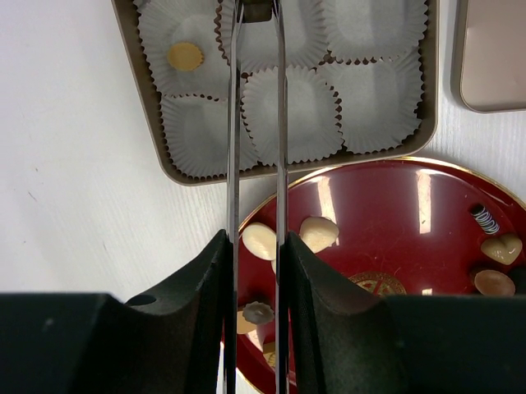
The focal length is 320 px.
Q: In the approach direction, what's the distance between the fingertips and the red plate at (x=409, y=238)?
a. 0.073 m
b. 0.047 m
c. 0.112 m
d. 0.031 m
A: a. 0.073 m
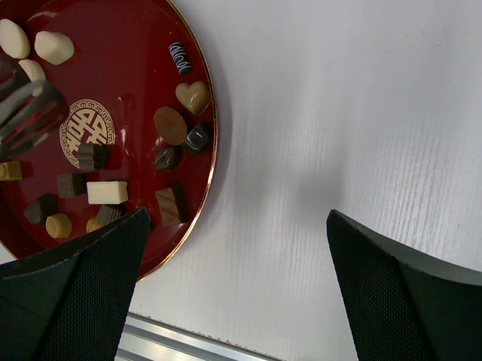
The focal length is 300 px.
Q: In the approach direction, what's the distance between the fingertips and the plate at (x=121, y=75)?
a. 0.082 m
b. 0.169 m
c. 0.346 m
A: b. 0.169 m
